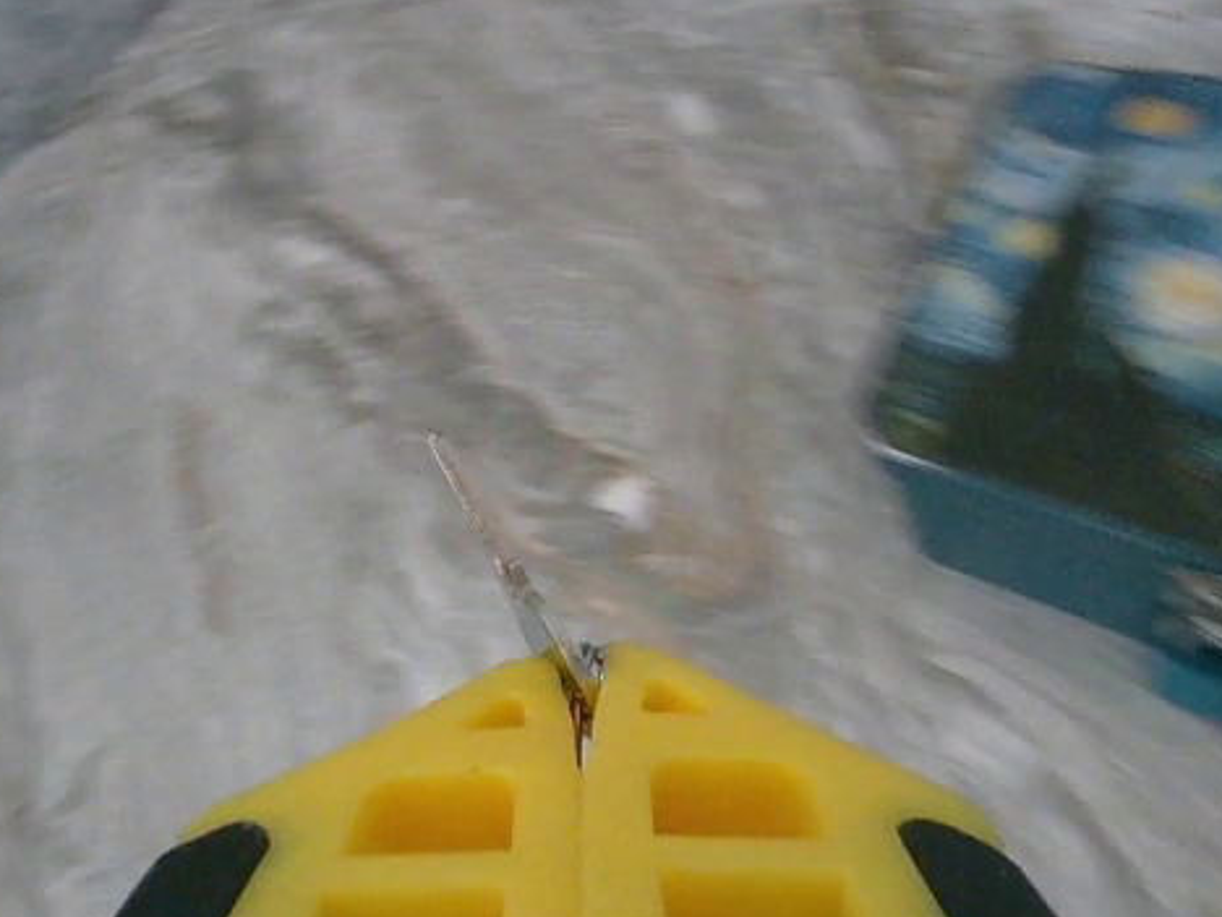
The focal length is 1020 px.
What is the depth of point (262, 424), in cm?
43.8
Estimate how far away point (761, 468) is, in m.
0.335
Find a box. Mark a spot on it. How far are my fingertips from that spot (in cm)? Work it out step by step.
Where the fingertips would meet: pixel (581, 711), depth ≈ 9.3 cm
Box: pixel (1137, 401), depth ≈ 22.4 cm
Forward = object depth − fingertip depth = 22.4 − 9.3 = 13.1 cm
Right of the fingertips ≈ 12.4 cm
Down from the fingertips ≈ -1.9 cm
Distance = √(forward² + right² + down²) = √(13.1² + 12.4² + (-1.9)²) = 18.1 cm
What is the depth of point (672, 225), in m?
0.409
